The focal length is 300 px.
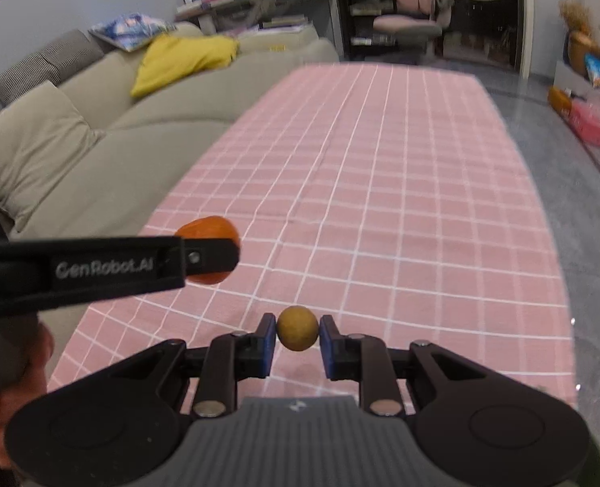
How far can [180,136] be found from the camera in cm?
65.7

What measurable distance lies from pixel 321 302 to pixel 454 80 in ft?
2.48

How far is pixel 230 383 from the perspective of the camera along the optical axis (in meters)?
0.07

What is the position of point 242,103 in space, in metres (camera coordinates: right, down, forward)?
(-0.153, -0.380, 0.742)

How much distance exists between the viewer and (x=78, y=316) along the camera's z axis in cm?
34.0

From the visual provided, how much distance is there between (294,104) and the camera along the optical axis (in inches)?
25.24

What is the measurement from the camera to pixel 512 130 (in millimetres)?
1214

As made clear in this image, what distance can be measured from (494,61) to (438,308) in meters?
3.29

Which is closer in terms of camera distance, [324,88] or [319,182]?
[319,182]

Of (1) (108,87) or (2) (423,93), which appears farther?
(1) (108,87)

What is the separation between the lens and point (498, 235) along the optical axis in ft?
1.01

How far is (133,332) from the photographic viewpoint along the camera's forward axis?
299mm

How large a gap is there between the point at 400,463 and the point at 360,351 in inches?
2.12

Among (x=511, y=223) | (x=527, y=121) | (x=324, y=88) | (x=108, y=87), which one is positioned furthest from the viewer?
(x=527, y=121)

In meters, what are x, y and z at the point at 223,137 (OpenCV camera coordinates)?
(-0.158, -0.222, 0.588)

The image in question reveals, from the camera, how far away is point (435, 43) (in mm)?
1681

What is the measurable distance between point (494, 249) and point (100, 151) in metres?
0.95

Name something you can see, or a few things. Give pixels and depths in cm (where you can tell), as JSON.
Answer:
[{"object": "yellow cushion", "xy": [182, 61], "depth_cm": 101.1}, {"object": "small round yellow-brown fruit", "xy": [298, 328], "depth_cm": 13.4}, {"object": "beige sofa", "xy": [82, 149], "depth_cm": 71.9}, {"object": "cloth", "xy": [403, 205], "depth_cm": 36.4}, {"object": "mandarin", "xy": [207, 232]}]
